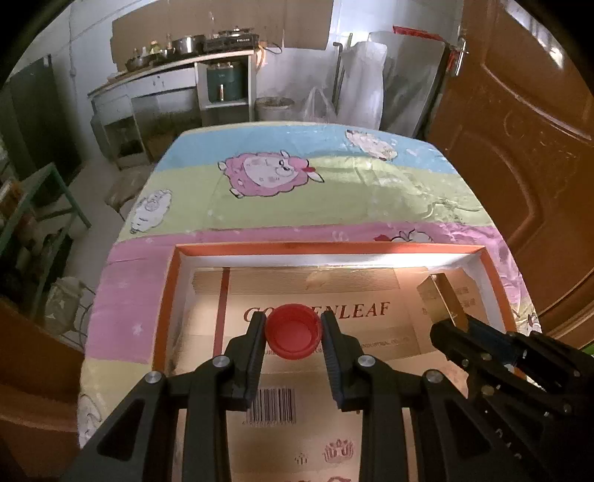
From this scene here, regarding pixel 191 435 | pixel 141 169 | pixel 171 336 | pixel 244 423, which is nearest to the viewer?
pixel 191 435

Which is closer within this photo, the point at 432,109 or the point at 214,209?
the point at 214,209

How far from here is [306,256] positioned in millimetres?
179

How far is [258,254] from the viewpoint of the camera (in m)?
0.174

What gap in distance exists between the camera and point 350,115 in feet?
3.480

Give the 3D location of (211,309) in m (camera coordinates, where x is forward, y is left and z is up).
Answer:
(0.163, 0.063, -0.038)

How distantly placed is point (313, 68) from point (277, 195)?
173.4cm

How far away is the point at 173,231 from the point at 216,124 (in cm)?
144.5

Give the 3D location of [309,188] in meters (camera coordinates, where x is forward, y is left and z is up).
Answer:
(0.255, -0.017, 0.082)

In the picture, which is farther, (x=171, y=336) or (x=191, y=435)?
(x=171, y=336)

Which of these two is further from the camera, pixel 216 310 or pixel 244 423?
pixel 216 310

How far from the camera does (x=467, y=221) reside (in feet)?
0.836

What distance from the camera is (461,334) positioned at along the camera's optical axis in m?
0.101

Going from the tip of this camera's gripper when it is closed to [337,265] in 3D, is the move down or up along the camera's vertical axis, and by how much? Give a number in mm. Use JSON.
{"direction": "up", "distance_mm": 30}

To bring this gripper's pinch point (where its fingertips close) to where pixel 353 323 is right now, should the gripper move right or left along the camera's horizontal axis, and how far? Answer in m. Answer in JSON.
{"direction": "right", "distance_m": 0.044}

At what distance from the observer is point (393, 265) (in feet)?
0.632

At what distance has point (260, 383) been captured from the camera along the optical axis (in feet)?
0.429

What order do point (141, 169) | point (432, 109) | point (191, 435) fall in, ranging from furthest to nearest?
point (141, 169) → point (432, 109) → point (191, 435)

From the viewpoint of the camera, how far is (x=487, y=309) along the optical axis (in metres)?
0.168

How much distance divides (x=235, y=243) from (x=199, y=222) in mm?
81

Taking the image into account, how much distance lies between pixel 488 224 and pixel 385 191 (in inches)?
7.63

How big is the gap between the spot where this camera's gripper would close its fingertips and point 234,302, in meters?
0.059

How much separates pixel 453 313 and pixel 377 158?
0.272 meters

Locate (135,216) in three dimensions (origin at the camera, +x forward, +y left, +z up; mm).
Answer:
(218, 188, 50)

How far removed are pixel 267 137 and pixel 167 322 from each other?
310mm

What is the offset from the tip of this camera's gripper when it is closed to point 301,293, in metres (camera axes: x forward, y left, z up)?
(0.045, -0.006, 0.008)

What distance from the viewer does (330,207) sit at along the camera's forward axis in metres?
0.238
